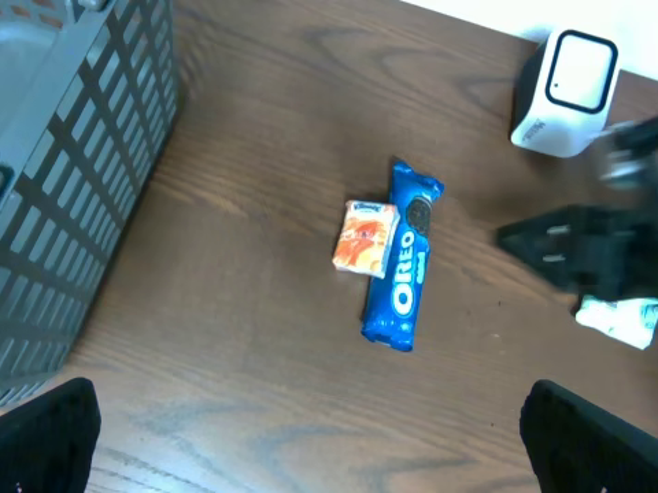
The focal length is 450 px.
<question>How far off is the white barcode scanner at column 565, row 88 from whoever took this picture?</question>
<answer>48.4 centimetres or so.</answer>
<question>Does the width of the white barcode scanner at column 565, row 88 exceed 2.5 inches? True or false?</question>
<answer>True.</answer>
